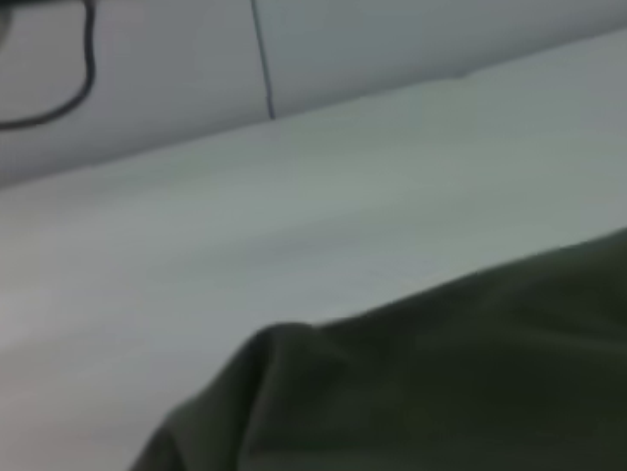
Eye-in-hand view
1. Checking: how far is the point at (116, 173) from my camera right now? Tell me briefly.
Maybe 76.9 cm.
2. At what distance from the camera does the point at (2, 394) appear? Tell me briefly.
Somewhere near 44.9 cm.
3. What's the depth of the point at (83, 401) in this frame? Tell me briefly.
43.2 cm from the camera.
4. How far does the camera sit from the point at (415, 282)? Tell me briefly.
Around 48.5 cm.
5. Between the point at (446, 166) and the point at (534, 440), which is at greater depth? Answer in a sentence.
The point at (446, 166) is the more distant one.
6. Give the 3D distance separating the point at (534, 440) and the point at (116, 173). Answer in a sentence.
I'd say 49.6 cm.
